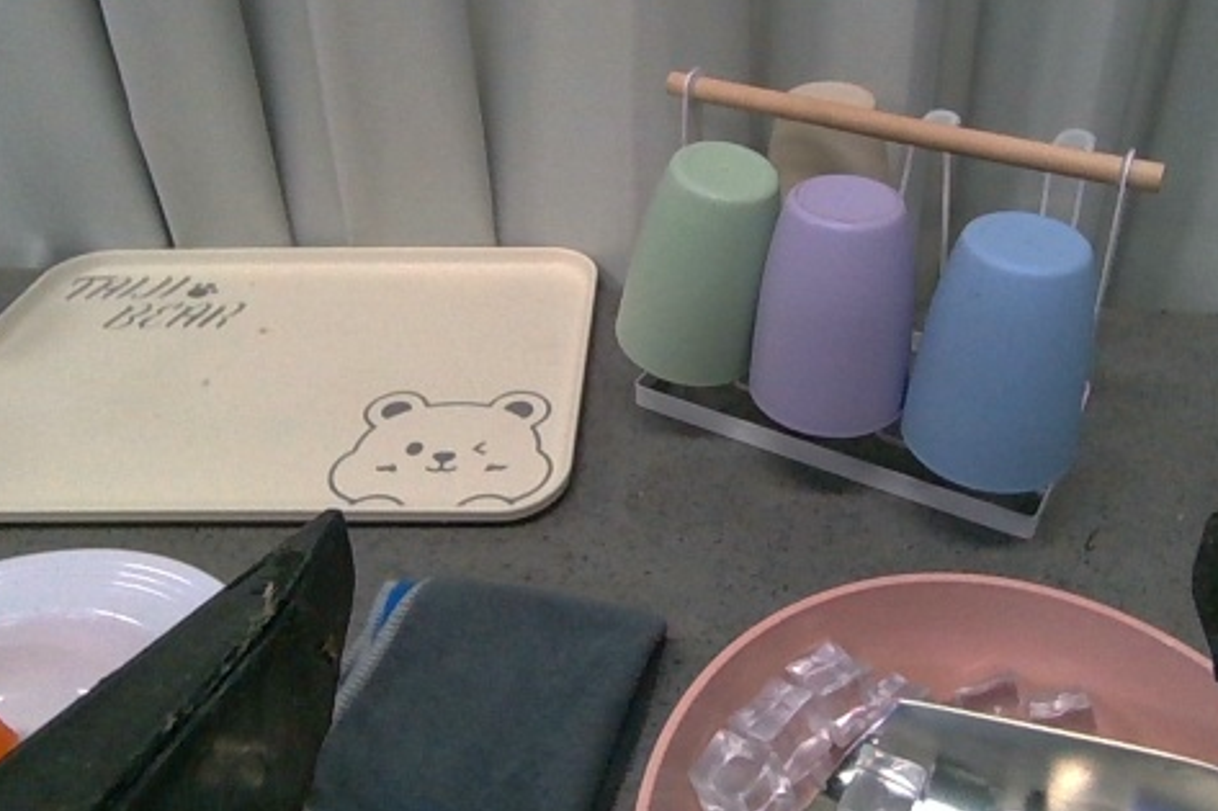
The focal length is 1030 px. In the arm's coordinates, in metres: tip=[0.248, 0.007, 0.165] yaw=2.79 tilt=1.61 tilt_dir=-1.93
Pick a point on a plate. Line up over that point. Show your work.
Plate: pixel (24, 614)
Where the gripper would land: below the picture
Offset right in the picture ≈ -0.288 m
Offset up in the picture ≈ 0.242 m
Picture right, in the arm's axes = (cos(yaw), sin(yaw)) = (cos(2.79), sin(2.79)) = (-0.939, 0.344)
Picture up, in the arm's axes = (-sin(yaw), cos(yaw)) = (-0.344, -0.939)
Move = offset right × picture right + offset up × picture up = -0.288 × (-0.939, 0.344) + 0.242 × (-0.344, -0.939) = (0.187, -0.326) m
Target = tip + move = (0.248, 0.007) + (0.187, -0.326) = (0.435, -0.319) m
Distance to move = √(0.187² + (-0.326)²) = 0.376 m
Lined up before moving (within 0.02 m)? 0.376 ≥ 0.02, so no
